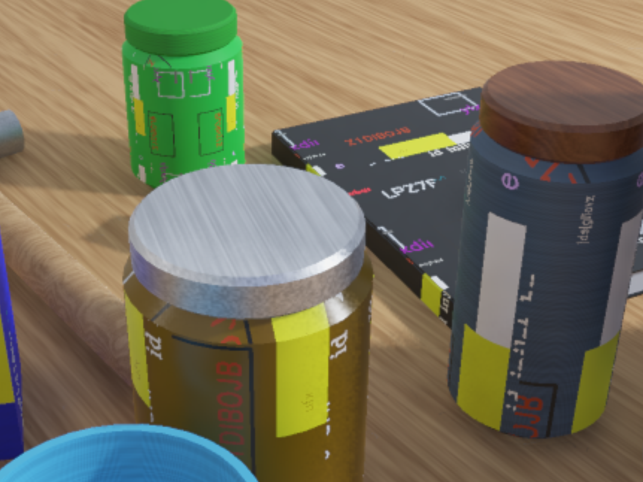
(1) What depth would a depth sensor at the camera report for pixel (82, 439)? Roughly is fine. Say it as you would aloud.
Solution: thirteen inches
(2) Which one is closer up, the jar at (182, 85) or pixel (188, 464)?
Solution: pixel (188, 464)
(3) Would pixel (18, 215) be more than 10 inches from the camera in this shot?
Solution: yes
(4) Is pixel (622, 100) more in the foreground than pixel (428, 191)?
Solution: yes
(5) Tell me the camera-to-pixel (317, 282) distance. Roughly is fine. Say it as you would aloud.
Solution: thirteen inches
